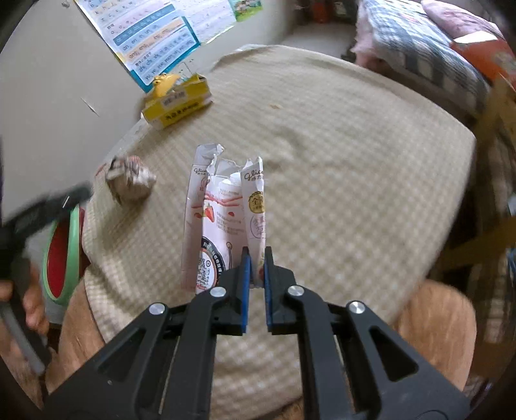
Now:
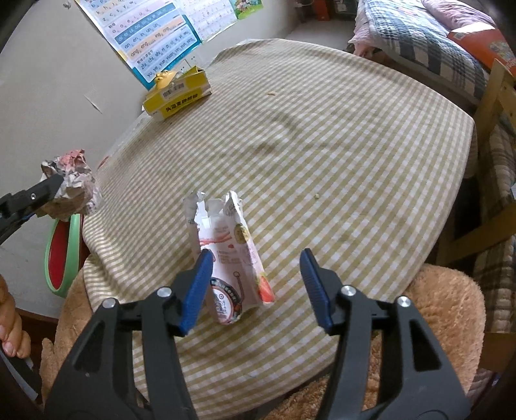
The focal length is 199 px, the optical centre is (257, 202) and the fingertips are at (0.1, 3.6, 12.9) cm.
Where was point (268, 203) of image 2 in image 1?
[274, 224]
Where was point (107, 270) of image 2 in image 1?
[110, 284]
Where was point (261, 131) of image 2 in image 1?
[265, 146]
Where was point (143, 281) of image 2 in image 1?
[147, 297]
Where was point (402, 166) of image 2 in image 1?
[405, 187]
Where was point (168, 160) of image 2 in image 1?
[169, 173]
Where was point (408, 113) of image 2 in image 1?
[412, 131]
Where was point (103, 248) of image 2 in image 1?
[104, 261]
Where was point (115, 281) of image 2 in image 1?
[119, 295]
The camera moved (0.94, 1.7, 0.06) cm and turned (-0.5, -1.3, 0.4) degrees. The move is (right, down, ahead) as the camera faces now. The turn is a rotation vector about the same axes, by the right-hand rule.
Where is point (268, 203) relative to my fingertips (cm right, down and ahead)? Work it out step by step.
Same point in image 1: (274, 224)
Lens distortion: small
Without the rotation = (274, 224) rotated by (0.5, 1.3, -0.4) degrees = (279, 222)
Shift in y = 222 − 203 = 19 px
Pixels from centre = 222 − 202 = 20 px
Depth = (focal length × move down − pixels from centre × move ahead) ÷ shift = (199 × 1.7 − 20 × 0.06) ÷ 19 = (338.3 − 1.2) ÷ 19 = 337.1 ÷ 19 = 17.7 cm
Right of the camera = (x − centre x) × depth ÷ focal length = (268 − 257) × 17.7 ÷ 199 = 1.0 cm
Down from the camera = (y − centre y) × depth ÷ focal length = (203 − 202) × 17.7 ÷ 199 = 0.1 cm
Offset = (right, down, depth) − fingertips = (1.0, 0.1, 17.7) − (0.1, 3.6, 12.9) = (0.9, -3.5, 4.8) cm
Would closing now pinch that exact spot? no
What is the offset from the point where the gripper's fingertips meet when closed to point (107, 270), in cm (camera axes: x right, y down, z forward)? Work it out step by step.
Same point in image 1: (110, 284)
Lens distortion: too large to triangulate
Depth ≈ 19.4 cm
Right of the camera ≈ -19.6 cm
Down from the camera ≈ 9.0 cm
Offset = (right, down, depth) − fingertips = (-19.6, 9.0, 19.4) − (0.1, 3.6, 12.9) = (-19.7, 5.4, 6.5) cm
Would closing now pinch that exact spot? no
